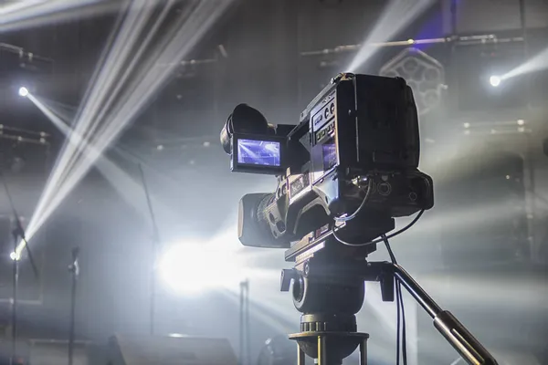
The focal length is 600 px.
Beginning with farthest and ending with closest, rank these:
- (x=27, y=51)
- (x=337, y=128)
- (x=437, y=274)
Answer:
1. (x=27, y=51)
2. (x=437, y=274)
3. (x=337, y=128)

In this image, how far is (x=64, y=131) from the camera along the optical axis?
522 centimetres

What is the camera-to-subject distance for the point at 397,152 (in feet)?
3.58

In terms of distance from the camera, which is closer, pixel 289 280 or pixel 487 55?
pixel 289 280

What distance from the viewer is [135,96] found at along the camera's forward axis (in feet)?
17.1

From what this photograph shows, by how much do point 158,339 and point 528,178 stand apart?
2.79m

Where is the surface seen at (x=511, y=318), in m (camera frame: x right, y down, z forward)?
(1.55, 0.89, 3.94)

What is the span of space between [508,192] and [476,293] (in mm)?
813

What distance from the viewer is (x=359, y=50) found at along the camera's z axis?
466 cm

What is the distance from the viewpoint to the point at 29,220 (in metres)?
5.24

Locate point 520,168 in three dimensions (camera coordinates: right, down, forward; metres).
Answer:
(1.77, -0.10, 4.34)

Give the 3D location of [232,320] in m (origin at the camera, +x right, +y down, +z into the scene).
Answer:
(-0.38, 1.26, 5.47)

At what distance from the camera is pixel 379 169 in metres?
1.07

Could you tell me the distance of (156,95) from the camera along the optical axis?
5.30 meters

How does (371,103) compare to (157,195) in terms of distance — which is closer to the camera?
(371,103)

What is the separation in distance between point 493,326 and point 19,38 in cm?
425

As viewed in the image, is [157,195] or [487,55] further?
[157,195]

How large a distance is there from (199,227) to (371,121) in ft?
14.8

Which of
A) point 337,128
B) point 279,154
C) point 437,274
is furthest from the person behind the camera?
point 437,274

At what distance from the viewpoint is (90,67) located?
203 inches

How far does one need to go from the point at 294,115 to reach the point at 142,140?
1.45m

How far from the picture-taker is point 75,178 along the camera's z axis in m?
5.33

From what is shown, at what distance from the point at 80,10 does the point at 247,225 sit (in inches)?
161
